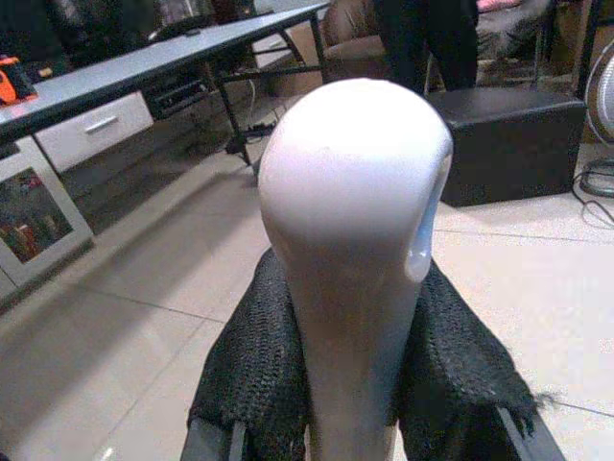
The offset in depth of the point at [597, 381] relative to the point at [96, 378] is -25 cm.
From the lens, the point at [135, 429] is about 83 cm away.
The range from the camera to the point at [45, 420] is 90 cm.
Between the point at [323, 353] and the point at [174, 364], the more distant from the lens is the point at [174, 364].
